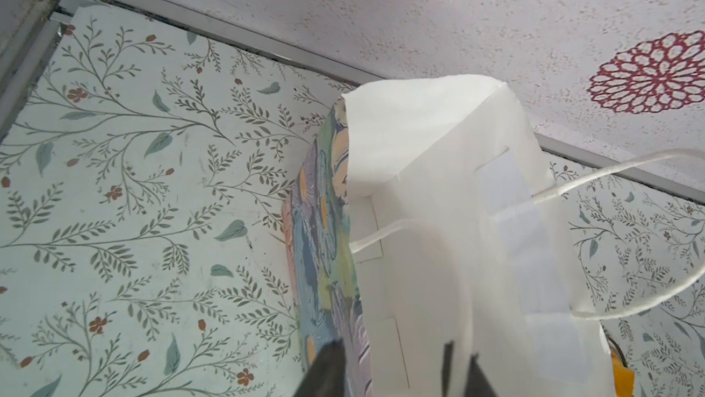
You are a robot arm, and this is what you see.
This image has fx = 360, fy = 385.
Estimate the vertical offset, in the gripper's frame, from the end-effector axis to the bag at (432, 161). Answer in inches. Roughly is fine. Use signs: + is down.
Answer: 2
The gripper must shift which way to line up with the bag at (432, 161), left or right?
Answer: right
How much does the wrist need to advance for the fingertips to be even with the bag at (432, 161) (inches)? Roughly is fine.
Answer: 8
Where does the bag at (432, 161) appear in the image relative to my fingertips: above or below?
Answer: above
